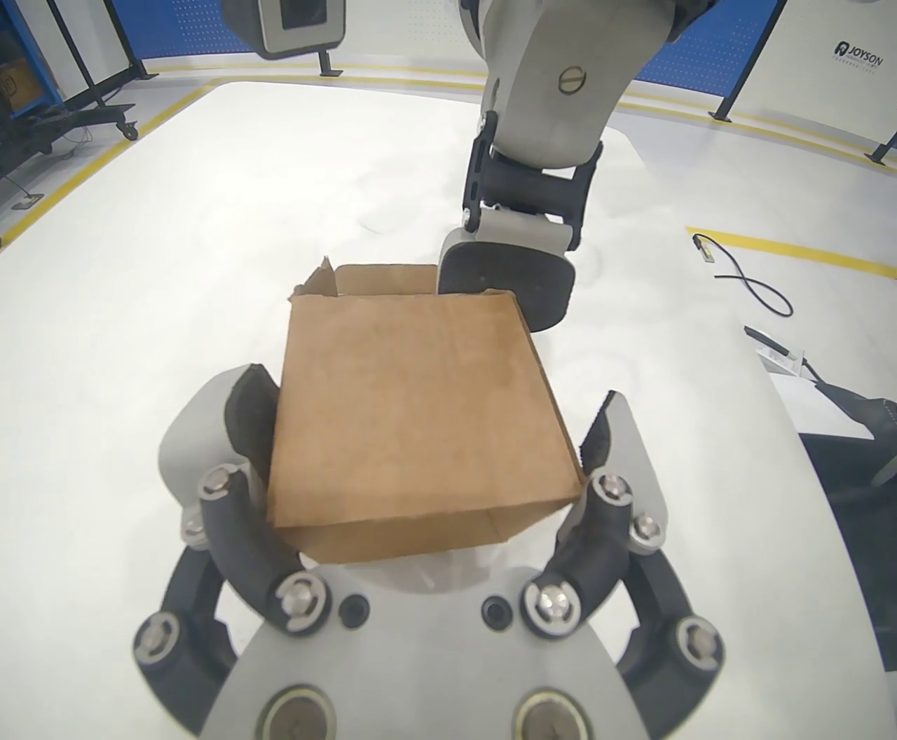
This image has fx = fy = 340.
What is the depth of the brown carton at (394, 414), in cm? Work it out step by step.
Actual size: about 7.9 cm
Opposite edges: (277, 409), (564, 423)
Size in pixels = sqrt((564 - 277)^2 + (423 - 409)^2) = 287 px
Distance = focal length * actual size / size in pixels = 340 * 7.9 / 287 = 9.4 cm
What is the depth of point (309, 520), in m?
0.075
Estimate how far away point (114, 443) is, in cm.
16.2
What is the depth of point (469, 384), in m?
0.095
